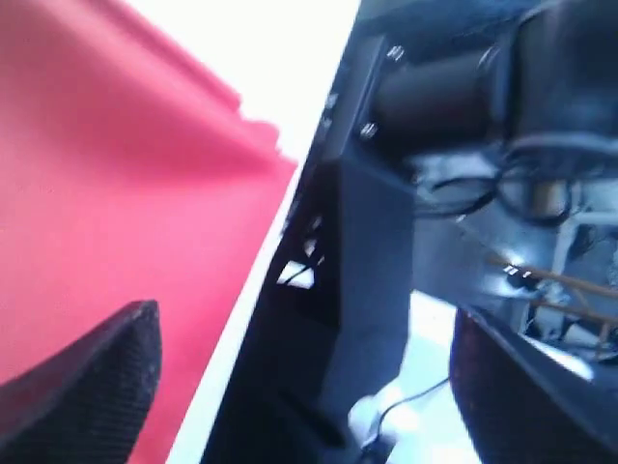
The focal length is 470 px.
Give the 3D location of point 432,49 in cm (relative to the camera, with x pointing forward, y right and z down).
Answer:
(34.2, 9.0, -11.5)

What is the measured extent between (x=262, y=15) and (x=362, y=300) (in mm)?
255

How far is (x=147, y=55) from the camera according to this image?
0.258m

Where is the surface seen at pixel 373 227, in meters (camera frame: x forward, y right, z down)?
(0.393, 0.055, 0.014)

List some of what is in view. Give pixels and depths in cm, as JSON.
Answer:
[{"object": "cloth", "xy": [98, 193], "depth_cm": 24.3}]

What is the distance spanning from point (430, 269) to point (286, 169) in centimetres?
152.3

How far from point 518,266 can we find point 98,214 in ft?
7.358

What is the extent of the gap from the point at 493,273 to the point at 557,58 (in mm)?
1958

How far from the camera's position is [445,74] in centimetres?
31.2

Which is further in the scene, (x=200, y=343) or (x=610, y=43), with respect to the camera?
(x=200, y=343)

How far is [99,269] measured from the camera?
0.245 meters

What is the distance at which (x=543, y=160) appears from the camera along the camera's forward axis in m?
0.282

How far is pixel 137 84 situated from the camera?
0.837ft

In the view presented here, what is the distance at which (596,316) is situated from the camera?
2.118 m

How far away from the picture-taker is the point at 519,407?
8.8cm

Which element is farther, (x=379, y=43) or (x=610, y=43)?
(x=379, y=43)

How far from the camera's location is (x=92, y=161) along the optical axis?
241 millimetres

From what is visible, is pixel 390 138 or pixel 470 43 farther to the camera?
pixel 390 138
